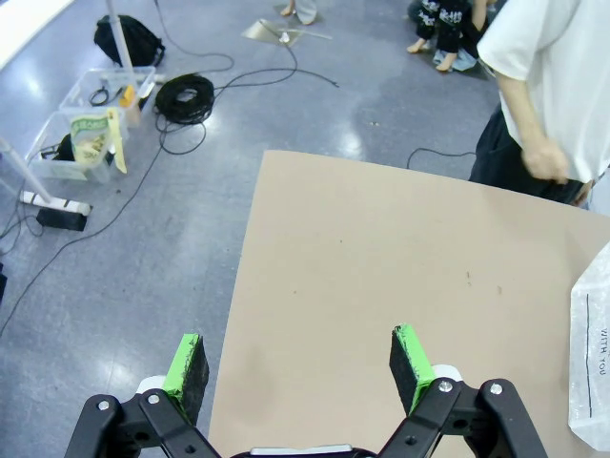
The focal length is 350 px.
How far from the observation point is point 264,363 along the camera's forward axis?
1.265 feet

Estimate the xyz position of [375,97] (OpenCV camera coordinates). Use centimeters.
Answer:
(40.8, -79.2, 189.2)

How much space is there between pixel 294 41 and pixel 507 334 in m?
2.27

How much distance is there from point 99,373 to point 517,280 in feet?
4.52

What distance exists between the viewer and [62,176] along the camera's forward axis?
58.75 inches

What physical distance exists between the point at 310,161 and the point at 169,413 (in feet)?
1.55

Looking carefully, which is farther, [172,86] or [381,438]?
[172,86]

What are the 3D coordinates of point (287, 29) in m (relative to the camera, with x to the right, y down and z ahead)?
(-0.130, -1.470, 2.195)

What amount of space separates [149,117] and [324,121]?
0.97 meters

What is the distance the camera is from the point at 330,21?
90.36 inches

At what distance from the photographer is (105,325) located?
1.19 metres

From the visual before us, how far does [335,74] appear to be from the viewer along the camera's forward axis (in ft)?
6.44

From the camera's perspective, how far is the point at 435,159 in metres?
1.71

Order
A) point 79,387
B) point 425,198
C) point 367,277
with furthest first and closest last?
point 79,387, point 425,198, point 367,277

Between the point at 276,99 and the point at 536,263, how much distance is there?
1.65 metres

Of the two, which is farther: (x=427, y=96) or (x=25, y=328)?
(x=427, y=96)

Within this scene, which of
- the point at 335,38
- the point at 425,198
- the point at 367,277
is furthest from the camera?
the point at 335,38

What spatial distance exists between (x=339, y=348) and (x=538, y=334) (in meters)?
0.31

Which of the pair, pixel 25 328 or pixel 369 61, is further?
pixel 369 61

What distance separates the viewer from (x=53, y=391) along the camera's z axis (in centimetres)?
102.7

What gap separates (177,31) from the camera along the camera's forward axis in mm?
2149

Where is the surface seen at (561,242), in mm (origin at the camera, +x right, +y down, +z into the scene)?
(458, 17, 498)

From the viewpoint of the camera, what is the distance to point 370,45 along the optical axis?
216.9cm
